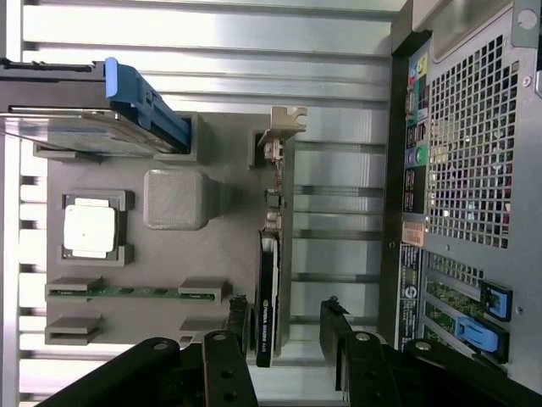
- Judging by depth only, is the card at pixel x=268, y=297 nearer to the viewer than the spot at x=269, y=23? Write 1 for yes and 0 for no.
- 1
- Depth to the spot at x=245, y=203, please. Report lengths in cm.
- 29.5 centimeters
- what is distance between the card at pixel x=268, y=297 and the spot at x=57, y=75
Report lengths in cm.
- 16.5 centimeters
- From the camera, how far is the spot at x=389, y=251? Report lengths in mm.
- 287 millimeters
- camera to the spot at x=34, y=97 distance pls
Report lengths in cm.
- 14.2 centimeters
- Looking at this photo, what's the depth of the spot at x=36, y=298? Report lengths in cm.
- 30.1 centimeters
